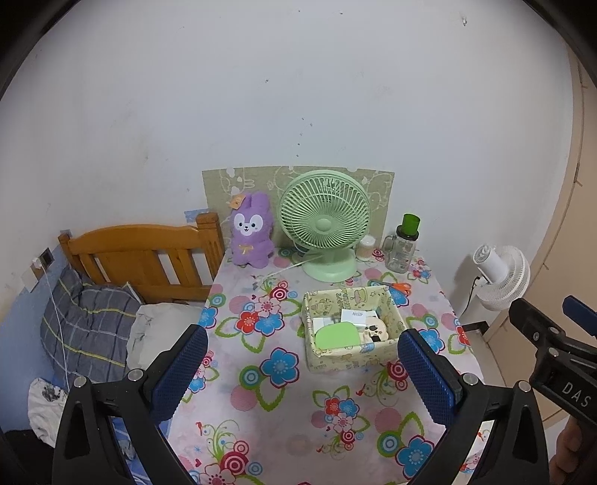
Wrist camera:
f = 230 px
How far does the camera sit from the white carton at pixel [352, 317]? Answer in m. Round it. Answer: 0.48 m.
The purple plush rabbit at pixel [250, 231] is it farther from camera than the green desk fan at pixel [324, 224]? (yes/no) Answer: Yes.
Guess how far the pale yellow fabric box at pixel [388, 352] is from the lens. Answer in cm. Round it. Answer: 41 cm.
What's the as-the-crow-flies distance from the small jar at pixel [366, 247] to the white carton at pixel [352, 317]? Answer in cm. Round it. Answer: 30 cm.
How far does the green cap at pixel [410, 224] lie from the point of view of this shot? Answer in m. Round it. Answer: 0.59 m.
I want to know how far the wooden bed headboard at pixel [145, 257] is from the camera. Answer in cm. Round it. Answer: 77 cm.
